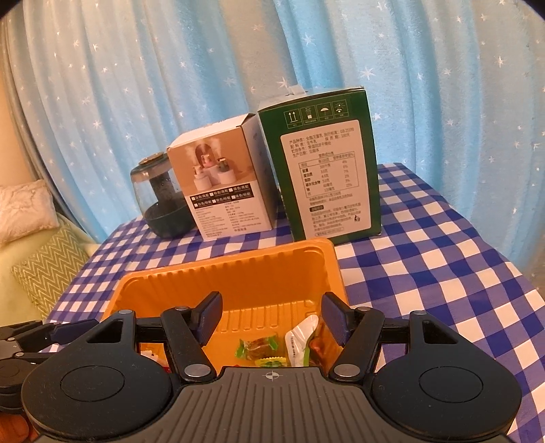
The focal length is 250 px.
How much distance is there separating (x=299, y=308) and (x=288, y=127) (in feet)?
0.664

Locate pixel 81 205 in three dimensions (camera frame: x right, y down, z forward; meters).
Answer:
(-0.996, -0.158, 1.065)

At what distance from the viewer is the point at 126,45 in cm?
53.0

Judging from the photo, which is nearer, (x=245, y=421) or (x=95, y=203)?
(x=245, y=421)

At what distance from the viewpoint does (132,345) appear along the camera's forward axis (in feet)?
0.205

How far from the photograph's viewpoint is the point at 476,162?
487 mm

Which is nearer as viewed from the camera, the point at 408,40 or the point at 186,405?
the point at 186,405

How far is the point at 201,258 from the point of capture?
42.0 centimetres

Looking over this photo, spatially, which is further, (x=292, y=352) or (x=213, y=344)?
(x=213, y=344)

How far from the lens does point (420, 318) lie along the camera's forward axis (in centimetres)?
7.7

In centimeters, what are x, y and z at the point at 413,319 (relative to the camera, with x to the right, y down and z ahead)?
(5.1, 3.0, 7.8)

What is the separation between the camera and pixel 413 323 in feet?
0.248

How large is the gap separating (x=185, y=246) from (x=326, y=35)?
0.568 metres

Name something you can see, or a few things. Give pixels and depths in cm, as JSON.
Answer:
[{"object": "dark jar", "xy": [160, 201], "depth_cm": 48.2}, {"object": "green-wrapped candy", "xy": [257, 348], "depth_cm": 23.6}, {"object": "green milk box", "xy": [327, 174], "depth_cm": 29.8}, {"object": "orange tray", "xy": [225, 269], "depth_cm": 27.7}, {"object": "white pouch", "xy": [300, 339], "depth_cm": 22.0}, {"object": "white carton", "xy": [225, 191], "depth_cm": 40.5}]

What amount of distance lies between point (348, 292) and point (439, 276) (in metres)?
0.115

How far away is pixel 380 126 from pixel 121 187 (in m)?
0.930

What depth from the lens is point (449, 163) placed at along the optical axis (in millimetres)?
528

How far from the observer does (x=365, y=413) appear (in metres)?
0.041
